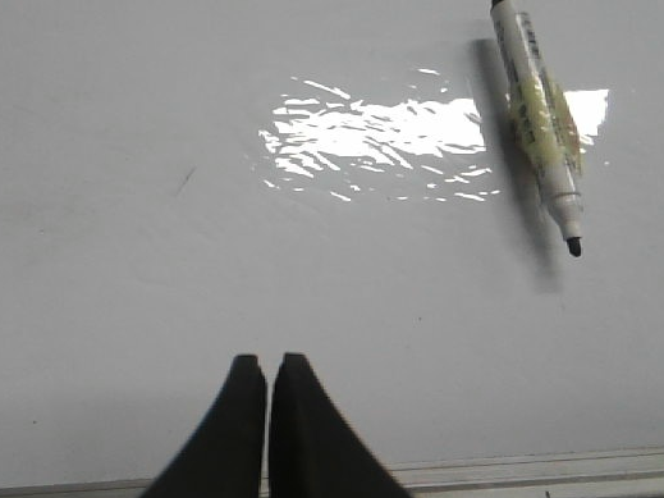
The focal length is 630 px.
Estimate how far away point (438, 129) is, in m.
0.300
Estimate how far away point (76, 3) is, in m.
0.321
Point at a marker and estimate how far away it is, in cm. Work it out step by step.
Position in the image: (540, 112)
Edge pixels: (517, 131), (570, 112)
Span in the image = √((570 − 517)² + (131 − 112)²) = 56 px
Actual span ≈ 2.4 cm
Distance = focal length × actual span / span in the image = 630 × 2.4 / 56 = 27.0 cm
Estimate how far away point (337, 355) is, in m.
0.260
